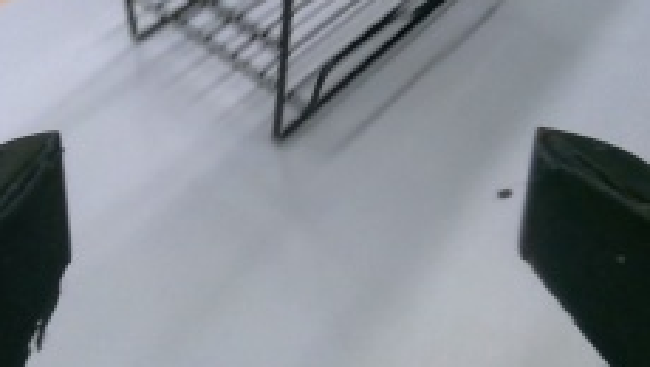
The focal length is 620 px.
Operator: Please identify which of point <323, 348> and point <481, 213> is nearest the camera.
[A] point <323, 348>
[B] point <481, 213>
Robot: A
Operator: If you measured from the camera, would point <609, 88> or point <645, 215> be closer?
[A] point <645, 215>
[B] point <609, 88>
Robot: A
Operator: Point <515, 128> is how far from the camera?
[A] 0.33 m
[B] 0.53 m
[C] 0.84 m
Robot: A
